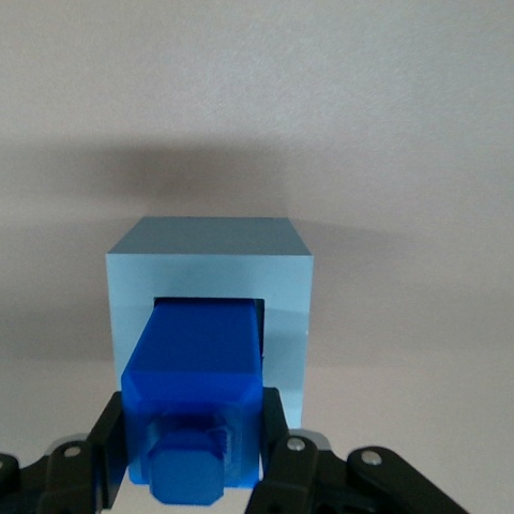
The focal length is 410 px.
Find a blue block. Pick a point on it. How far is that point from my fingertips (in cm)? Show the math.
Where the fingertips would meet: at (198, 399), depth ≈ 15.5 cm
Blue block: at (192, 377), depth ≈ 13.5 cm
Forward = object depth - fingertip depth = 13.5 - 15.5 = -2.0 cm
Right of the fingertips ≈ -0.1 cm
Down from the fingertips ≈ -1.4 cm
Total distance = sqrt(forward^2 + right^2 + down^2) = sqrt((-2.0)^2 + (-0.1)^2 + (-1.4)^2) = 2.4 cm
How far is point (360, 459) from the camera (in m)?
0.098
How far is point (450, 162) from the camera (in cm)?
23.9
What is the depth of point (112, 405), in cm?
13.5
